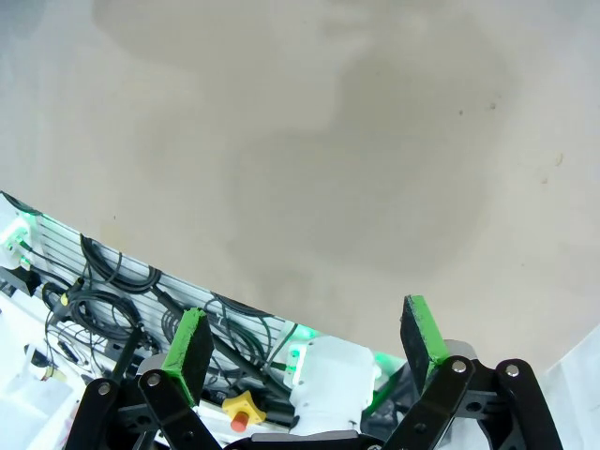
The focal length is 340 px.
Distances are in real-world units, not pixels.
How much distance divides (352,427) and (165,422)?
1.579 ft

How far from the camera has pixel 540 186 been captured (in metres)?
0.235

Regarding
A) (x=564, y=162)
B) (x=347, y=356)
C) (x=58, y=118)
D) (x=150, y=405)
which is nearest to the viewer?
(x=150, y=405)

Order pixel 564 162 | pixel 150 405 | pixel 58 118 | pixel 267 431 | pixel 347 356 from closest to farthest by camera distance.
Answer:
pixel 150 405 < pixel 564 162 < pixel 58 118 < pixel 347 356 < pixel 267 431

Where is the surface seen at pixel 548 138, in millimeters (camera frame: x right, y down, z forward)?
(197, -75, 211)

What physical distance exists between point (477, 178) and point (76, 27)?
1.251 ft

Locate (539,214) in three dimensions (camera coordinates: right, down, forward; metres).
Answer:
(0.211, -0.017, 0.248)

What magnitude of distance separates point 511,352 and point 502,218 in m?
0.205

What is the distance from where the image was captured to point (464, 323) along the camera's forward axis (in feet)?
1.096

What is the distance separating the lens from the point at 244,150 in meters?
0.272

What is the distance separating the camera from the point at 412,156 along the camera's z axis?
0.812ft

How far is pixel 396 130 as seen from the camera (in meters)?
0.240

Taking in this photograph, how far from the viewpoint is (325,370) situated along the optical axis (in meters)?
0.545

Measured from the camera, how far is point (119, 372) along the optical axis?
1.867 feet

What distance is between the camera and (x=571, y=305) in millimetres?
293

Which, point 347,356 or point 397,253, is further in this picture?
point 347,356

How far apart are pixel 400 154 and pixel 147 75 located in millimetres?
218

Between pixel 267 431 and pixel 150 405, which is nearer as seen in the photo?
pixel 150 405

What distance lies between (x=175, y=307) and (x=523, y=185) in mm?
587

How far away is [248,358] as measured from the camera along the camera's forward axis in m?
0.683

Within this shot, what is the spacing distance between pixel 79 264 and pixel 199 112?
0.579m

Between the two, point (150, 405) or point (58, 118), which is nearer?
point (150, 405)

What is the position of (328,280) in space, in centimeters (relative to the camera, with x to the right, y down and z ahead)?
(2.8, 4.7, 33.4)
